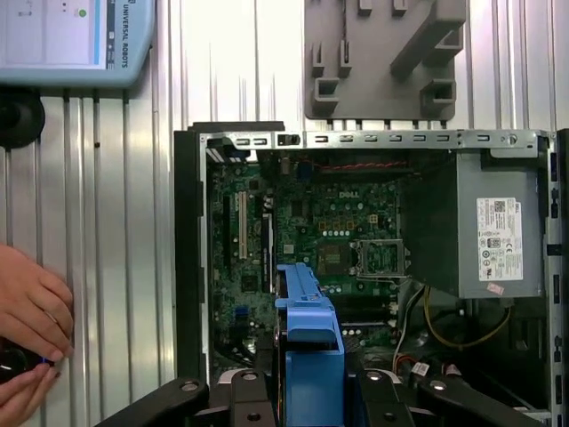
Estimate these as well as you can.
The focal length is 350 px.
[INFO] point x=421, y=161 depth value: 0.36 meters
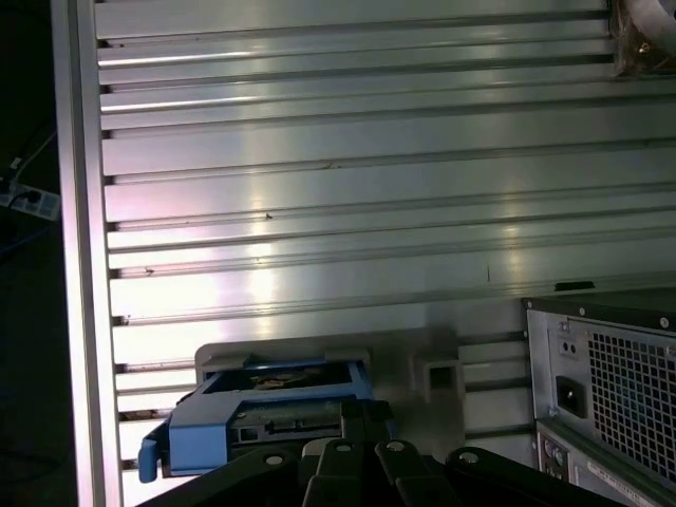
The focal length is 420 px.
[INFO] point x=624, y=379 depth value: 0.26 meters
